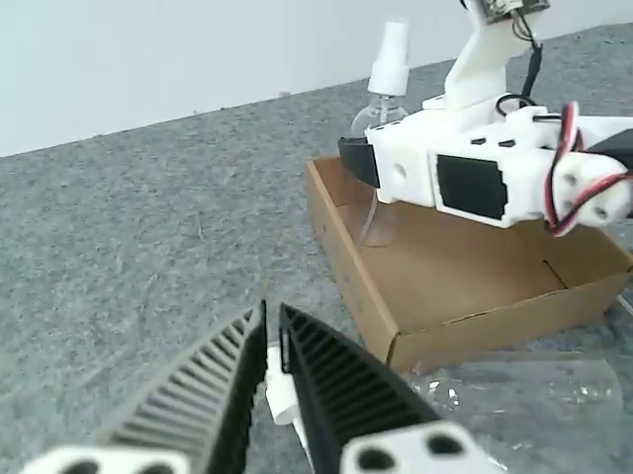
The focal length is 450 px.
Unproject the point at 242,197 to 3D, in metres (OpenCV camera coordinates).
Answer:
(-0.061, -0.035, 0.374)

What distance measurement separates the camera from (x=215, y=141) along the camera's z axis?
434 millimetres

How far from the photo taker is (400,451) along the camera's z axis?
0.243 feet

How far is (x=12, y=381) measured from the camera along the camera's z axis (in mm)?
257

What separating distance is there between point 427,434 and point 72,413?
232mm

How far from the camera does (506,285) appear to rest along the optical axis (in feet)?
1.00

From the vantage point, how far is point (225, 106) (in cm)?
47.9

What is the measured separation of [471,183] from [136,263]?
0.24 metres

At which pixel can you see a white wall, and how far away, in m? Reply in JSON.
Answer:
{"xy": [149, 59], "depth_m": 0.418}

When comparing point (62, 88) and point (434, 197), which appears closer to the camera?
point (434, 197)

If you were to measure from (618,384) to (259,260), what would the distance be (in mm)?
233

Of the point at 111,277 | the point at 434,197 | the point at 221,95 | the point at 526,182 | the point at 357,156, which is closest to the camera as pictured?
the point at 526,182

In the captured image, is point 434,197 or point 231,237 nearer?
point 434,197

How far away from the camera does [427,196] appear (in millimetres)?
222

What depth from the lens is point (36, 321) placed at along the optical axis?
11.32 inches

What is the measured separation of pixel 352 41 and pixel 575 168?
38.5 centimetres

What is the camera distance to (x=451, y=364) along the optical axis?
0.859 feet

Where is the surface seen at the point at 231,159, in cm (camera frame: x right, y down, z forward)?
(-7.8, -7.4, 41.3)
